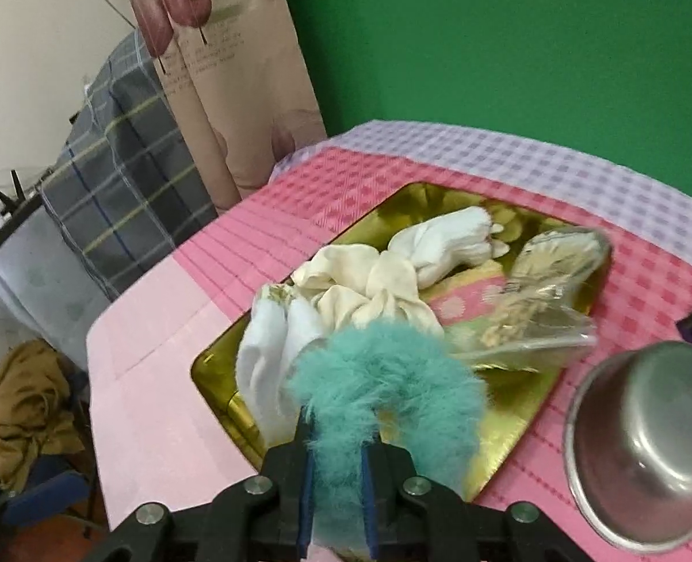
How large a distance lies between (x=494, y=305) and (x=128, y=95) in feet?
2.92

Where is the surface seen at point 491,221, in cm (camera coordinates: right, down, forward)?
(10.0, -4.3, 22.9)

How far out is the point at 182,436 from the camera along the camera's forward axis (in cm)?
22.2

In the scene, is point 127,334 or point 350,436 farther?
point 127,334

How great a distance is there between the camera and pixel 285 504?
67mm

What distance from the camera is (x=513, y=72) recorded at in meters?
0.37

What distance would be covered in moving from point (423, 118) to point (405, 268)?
432mm

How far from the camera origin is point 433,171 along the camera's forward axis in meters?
0.40

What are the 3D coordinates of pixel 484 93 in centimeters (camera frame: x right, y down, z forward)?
(19.5, -27.1, 42.6)

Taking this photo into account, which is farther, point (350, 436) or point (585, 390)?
point (585, 390)

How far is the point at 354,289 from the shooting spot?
19.9 centimetres

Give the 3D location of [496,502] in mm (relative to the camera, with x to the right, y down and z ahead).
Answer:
(78, 108, 141)

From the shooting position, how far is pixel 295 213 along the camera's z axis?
41.4cm

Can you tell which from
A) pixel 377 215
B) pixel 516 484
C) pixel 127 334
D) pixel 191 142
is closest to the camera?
pixel 516 484

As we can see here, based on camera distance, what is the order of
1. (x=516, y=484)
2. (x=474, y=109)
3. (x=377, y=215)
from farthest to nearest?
(x=474, y=109)
(x=377, y=215)
(x=516, y=484)

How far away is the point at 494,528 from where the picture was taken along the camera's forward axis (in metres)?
0.06

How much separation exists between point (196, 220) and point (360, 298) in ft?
2.55

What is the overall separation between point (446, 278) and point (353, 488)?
0.16 metres

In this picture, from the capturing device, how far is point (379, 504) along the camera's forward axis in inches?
2.69

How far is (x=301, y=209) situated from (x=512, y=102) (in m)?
0.32

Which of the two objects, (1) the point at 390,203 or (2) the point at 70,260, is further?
(2) the point at 70,260

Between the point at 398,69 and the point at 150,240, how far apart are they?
65.9cm

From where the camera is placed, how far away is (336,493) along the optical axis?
0.09 meters
